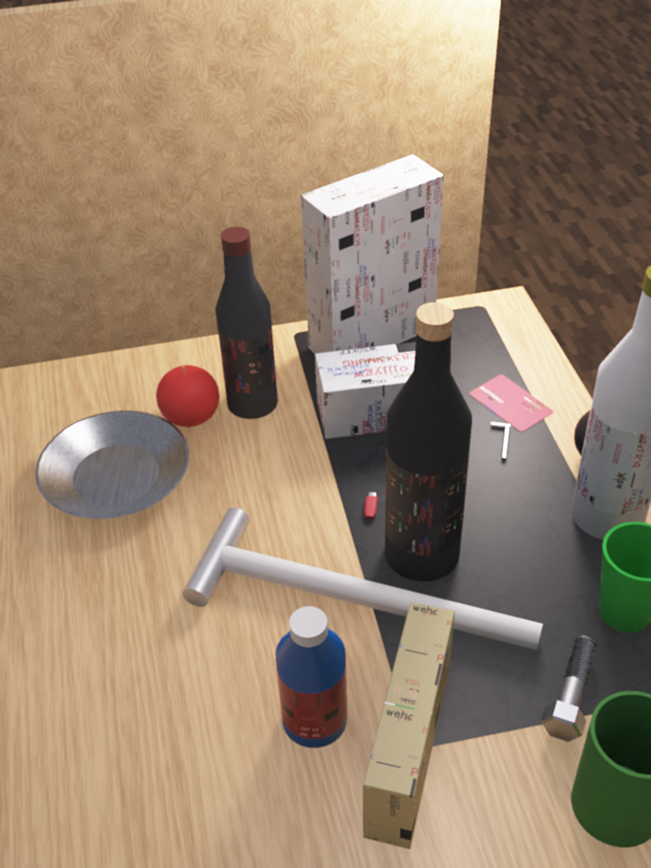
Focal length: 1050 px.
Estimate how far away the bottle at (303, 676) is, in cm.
85.2
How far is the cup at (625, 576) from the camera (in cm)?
101.1
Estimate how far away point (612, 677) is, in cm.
94.9
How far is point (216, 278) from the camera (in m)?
1.512
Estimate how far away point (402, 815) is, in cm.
80.3
